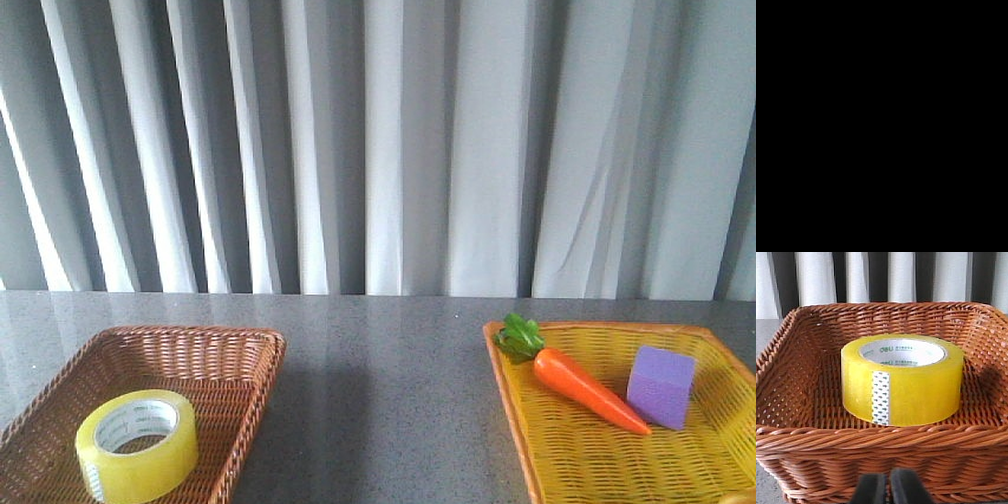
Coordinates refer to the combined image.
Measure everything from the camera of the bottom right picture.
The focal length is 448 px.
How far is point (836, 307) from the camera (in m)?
0.552
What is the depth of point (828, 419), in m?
0.409
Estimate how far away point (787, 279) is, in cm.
76.4
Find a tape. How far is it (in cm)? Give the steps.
Pixel: (902, 381)
Opposite edges: (841, 380), (961, 380)
Apparent size = 961 - 841 = 120 px
Physical size: about 10.7 cm
Distance from the camera = focal length * physical size / apparent size = 448 * 10.7 / 120 = 39.9 cm
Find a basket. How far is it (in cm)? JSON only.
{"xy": [915, 449], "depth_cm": 26.0}
